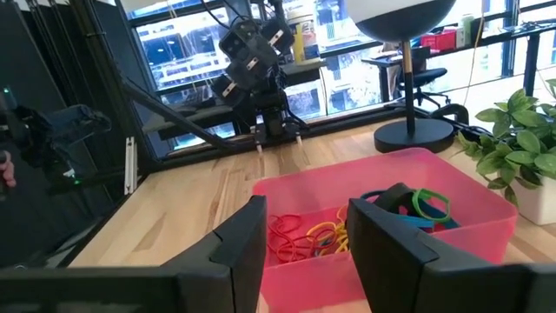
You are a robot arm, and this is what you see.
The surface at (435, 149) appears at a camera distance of 54 cm.
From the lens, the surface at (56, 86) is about 242 cm away.
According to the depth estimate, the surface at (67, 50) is 250 cm from the camera.
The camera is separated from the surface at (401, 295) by 7 cm.
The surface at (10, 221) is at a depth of 198 cm.
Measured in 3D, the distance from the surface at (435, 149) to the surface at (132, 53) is 373 cm.
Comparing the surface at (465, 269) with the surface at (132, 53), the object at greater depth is the surface at (132, 53).
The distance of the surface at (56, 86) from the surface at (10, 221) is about 115 cm.
